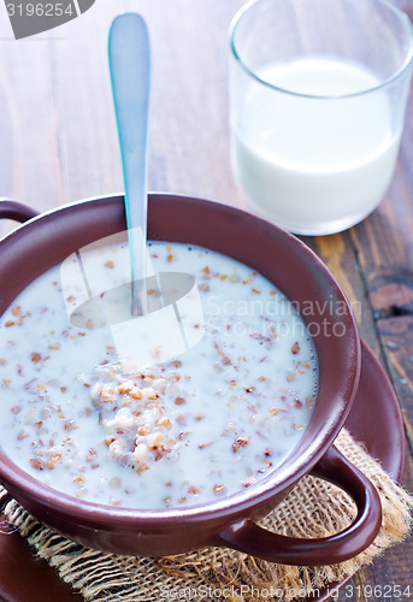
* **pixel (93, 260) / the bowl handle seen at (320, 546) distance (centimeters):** 17.3
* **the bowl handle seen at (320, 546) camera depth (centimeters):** 45.9
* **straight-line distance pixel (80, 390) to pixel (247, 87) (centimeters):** 21.5
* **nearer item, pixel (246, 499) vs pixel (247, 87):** pixel (246, 499)
